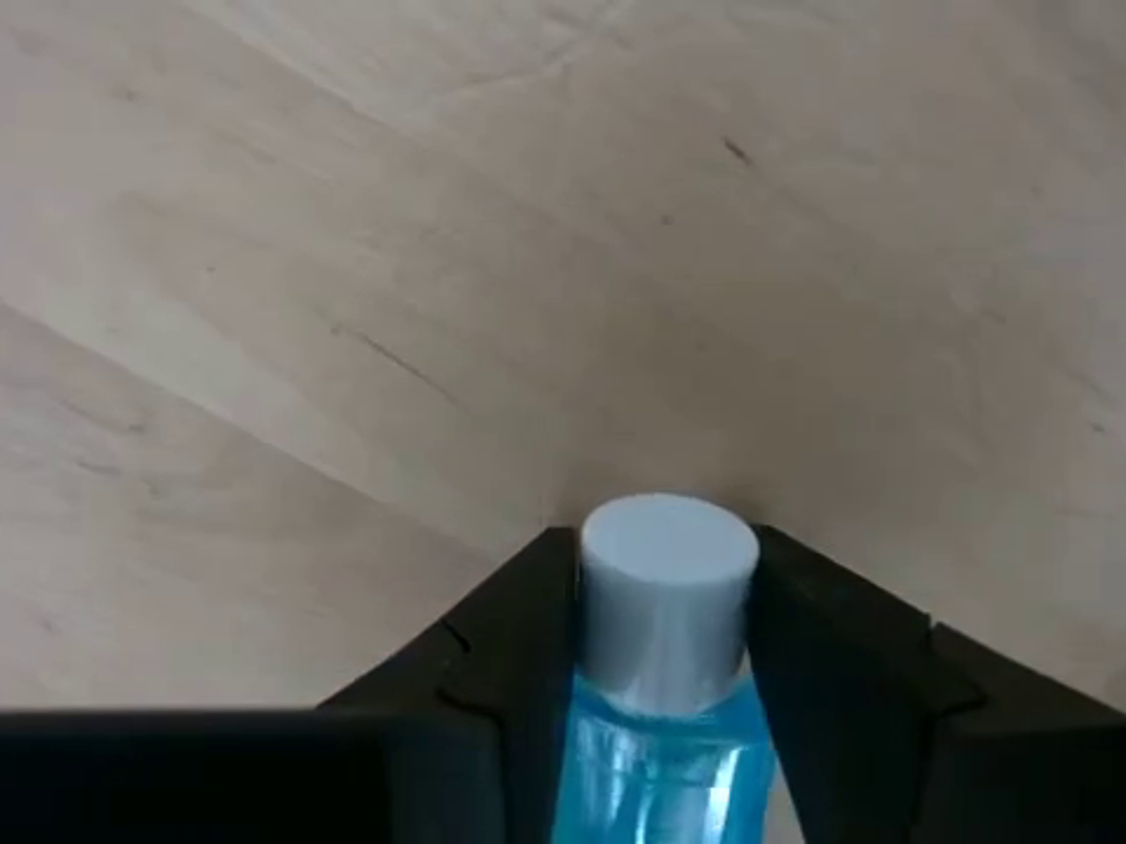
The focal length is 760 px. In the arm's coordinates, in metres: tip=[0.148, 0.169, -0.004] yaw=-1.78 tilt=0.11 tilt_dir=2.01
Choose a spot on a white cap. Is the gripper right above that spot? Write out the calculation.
White cap: at (667, 570)
Where the gripper would land: (655, 555)
Offset right in the image ≈ 0.001 m
Offset up in the image ≈ 0.010 m
Image right, in the arm's axes = (cos(yaw), sin(yaw)) = (cos(-1.78), sin(-1.78)) = (-0.208, -0.978)
Image up, in the arm's axes = (-sin(yaw), cos(yaw)) = (0.978, -0.208)
Move = offset right · image right + offset up · image up = 0.001 · (-0.208, -0.978) + 0.010 · (0.978, -0.208) = (0.010, -0.003) m
Goal = tip + move = (0.148, 0.169) + (0.010, -0.003) = (0.158, 0.166) m
Length of the move = √(0.010² + (-0.003)²) = 0.010 m
Lined up (within 0.02 m)? 0.010 < 0.02, so yes
